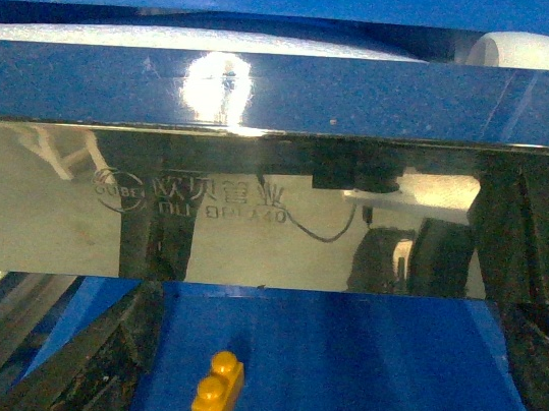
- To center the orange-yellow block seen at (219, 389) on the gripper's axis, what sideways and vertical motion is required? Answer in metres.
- 0.082 m left, 0.311 m down.
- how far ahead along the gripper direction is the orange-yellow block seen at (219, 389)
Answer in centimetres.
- 19.4 cm.
